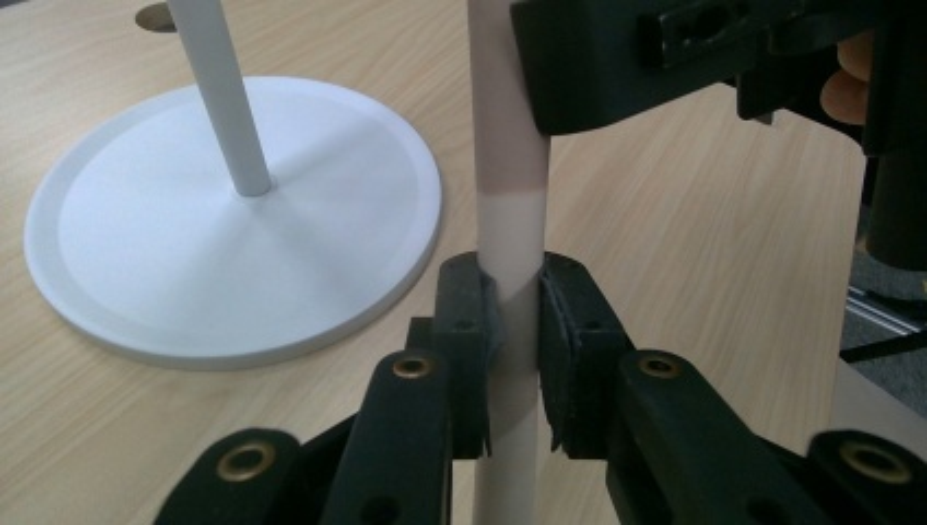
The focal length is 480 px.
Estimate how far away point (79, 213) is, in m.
0.24
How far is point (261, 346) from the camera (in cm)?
20.9
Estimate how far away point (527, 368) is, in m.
0.10
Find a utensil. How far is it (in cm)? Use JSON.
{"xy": [512, 208], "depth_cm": 8.4}
